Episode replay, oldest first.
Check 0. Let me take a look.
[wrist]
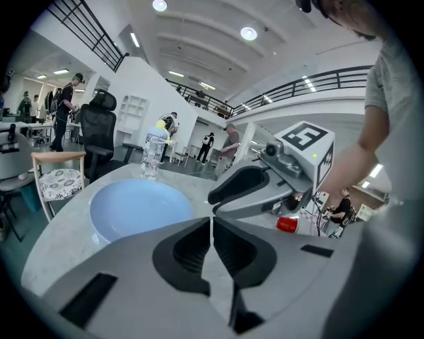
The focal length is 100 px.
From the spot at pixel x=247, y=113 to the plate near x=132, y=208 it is three hundred ninety-four centimetres.
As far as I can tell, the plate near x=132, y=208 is twenty centimetres from the camera.
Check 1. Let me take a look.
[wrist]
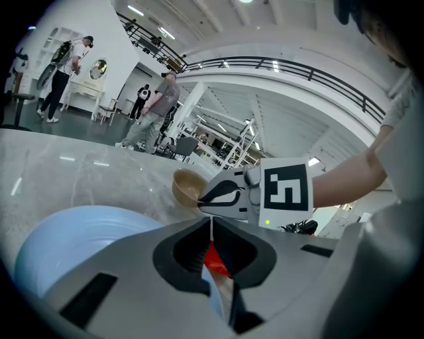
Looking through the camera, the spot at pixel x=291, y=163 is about ten centimetres away.
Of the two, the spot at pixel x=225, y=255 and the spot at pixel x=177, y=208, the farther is the spot at pixel x=177, y=208.
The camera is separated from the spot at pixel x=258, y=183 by thirteen centimetres.
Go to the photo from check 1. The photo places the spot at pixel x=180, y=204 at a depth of twenty-six centimetres.
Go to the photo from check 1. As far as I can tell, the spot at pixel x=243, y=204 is sixteen centimetres from the camera.
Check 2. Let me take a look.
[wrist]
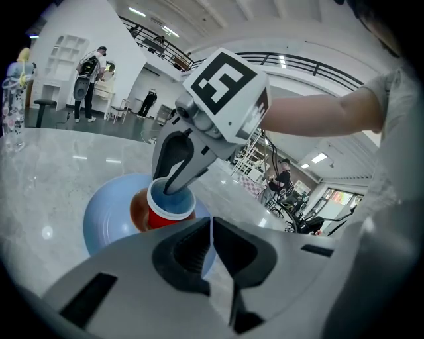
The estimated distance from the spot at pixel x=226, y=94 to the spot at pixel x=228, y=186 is fifty centimetres.
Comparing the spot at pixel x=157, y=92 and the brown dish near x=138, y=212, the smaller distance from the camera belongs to the brown dish near x=138, y=212.
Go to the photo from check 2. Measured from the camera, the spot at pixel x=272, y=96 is one hundred sixty-nine centimetres away.
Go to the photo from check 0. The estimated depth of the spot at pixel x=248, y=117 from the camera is three hundred eighteen centimetres.
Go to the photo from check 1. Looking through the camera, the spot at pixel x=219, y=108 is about three hundred sixty-seven centimetres away.
